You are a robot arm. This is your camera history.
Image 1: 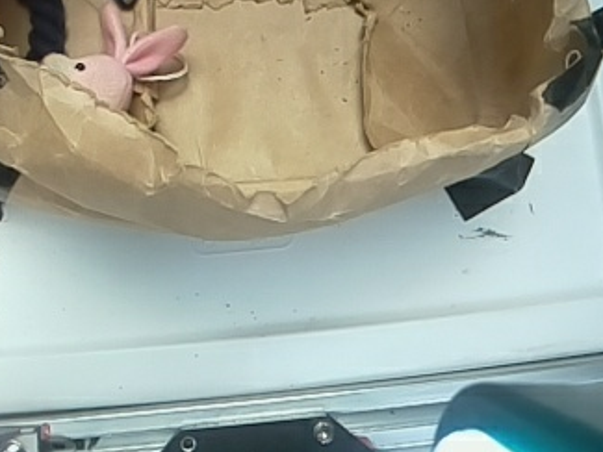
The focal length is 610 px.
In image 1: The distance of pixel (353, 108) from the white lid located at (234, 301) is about 11 centimeters.
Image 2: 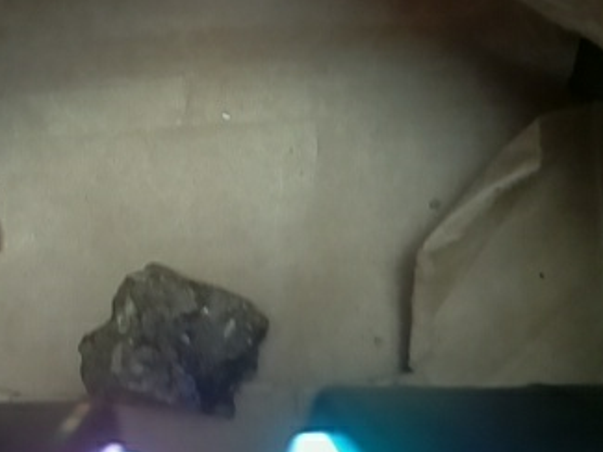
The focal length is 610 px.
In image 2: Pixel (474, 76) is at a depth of 15 centimeters.
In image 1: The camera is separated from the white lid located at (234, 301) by 29 centimeters.
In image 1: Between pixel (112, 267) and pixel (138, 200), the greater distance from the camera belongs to pixel (112, 267).
